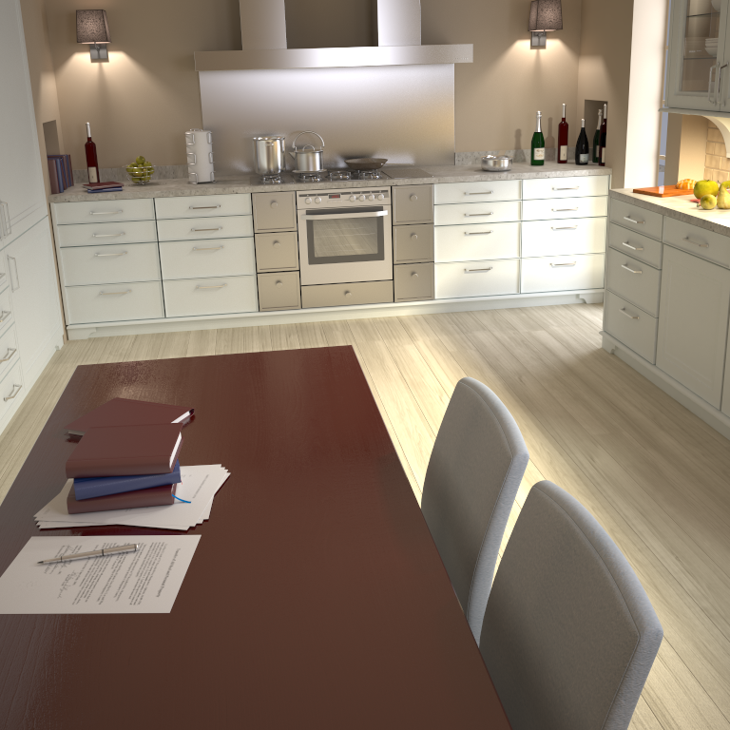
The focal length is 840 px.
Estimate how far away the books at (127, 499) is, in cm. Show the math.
Opposite edges: (67, 501), (173, 499)
Physical span ≈ 19.9 cm
Span in the image = √((173 - 67)² + (501 - 499)²) = 106 px
Distance from the camera = focal length × physical span / span in the image = 840 × 19.9 / 106 = 157.7 cm
